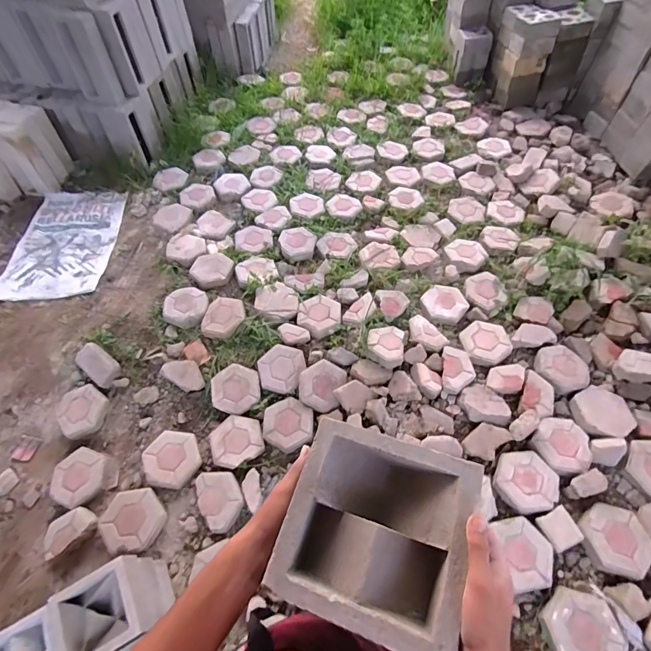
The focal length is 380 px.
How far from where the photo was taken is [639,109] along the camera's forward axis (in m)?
2.115

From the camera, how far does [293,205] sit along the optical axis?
87.24 inches

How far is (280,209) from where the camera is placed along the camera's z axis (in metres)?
2.208

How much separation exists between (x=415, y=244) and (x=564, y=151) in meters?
1.204

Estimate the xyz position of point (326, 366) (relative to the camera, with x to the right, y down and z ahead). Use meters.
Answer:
(0.006, 0.169, 1.590)

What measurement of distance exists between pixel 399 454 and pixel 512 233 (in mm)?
1882

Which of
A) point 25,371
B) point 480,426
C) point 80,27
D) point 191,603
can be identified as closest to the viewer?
point 191,603

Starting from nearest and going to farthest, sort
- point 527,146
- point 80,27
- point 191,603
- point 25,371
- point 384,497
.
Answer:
point 191,603
point 384,497
point 25,371
point 80,27
point 527,146

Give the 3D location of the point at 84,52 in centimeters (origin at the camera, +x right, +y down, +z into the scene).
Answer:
(-133.0, -151.0, 210.7)

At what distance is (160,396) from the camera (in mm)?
1609

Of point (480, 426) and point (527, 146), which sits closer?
point (480, 426)

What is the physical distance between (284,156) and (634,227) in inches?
79.00

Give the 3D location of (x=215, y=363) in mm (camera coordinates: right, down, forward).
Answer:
(-482, 165, 1673)

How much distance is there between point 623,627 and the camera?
44.40 inches

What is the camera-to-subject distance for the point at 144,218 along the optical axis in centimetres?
223.2

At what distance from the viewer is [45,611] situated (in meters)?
1.021

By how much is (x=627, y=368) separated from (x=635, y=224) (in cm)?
87.8

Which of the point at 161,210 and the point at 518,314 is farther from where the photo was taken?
the point at 161,210

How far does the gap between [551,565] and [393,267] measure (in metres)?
1.332

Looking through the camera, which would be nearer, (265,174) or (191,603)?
(191,603)

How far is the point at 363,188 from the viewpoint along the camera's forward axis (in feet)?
7.513

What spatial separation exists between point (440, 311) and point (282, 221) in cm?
100.9

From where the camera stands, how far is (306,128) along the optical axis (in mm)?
2652
